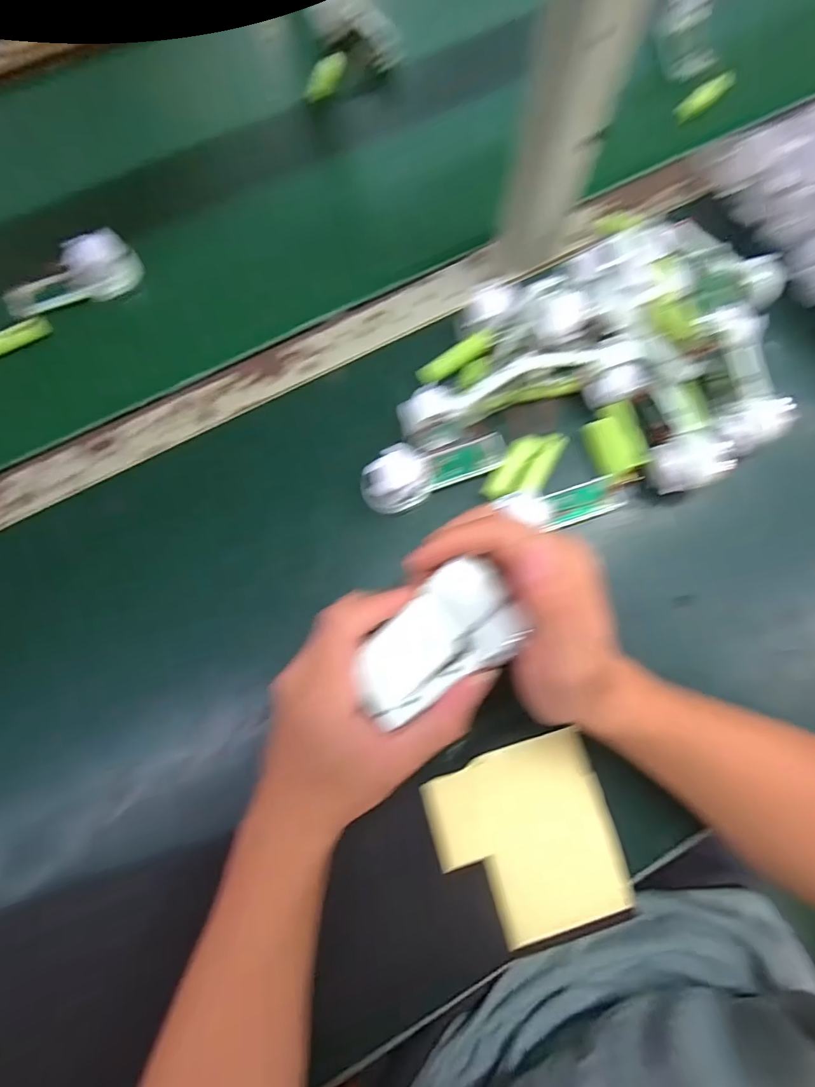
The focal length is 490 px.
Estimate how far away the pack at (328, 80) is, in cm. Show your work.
Endpoints: (337, 51), (314, 103)
Actual size ≈ 5.6 cm
Apparent size = √((337 - 314)² + (103 - 51)²) = 57 px
Depth = focal length × actual size / apparent size = 490 × 5.6 / 57 = 48.1 cm
